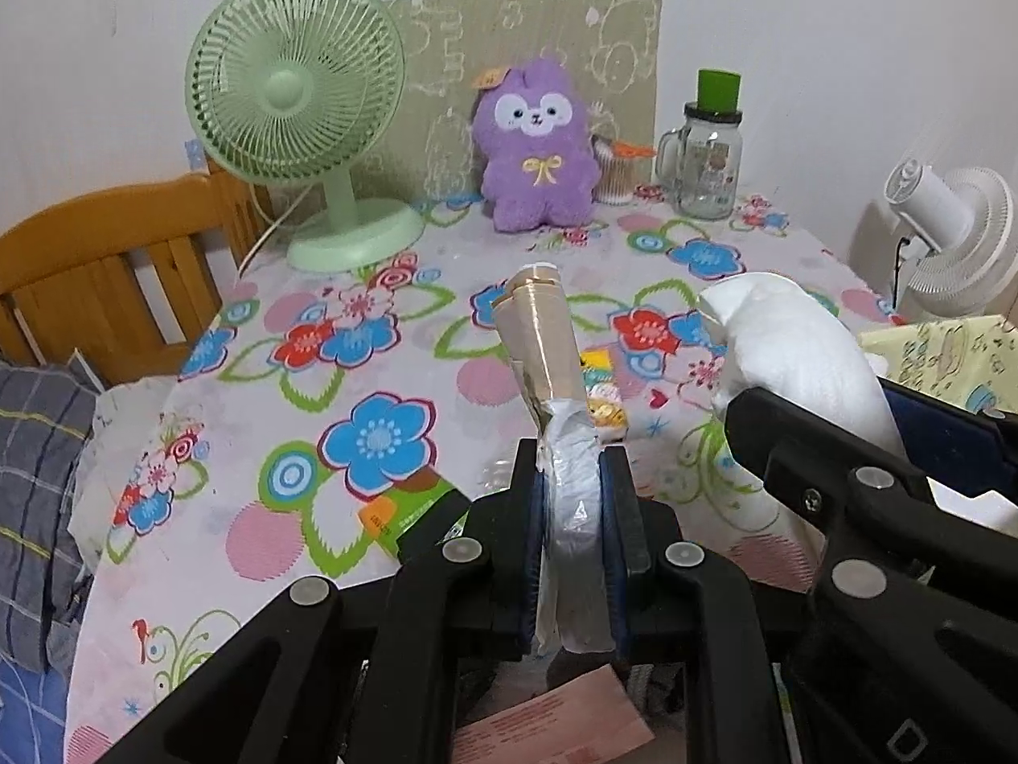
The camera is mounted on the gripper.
Input: The small colourful packet at [601, 386]: which way does the green packet at [408, 515] have to move to get there, right or left?
Output: Right.
Input: From the camera's view, compared with the green lid, is the pink paper at [554, 741] right or left?
Output: Left.
Input: The green fan doesn't move. Which way, right or left, does the pink paper at [554, 741] need to travel in the image to reach it?
Output: Left.
Input: to bring the purple plush toy to the green packet at [408, 515], closer to camera or farther from camera?
Output: Closer.
Input: If the robot picked up the purple plush toy and carried it to the green fan, would that object end up farther from the camera or closer to it than where it started?
Output: Closer.
Input: Up or down in the image: which way must the pink paper at [554, 741] move to reach the purple plush toy?
Output: Up.
Input: Seen in the photo, is the purple plush toy positioned left or right of the green lid?
Output: Left.
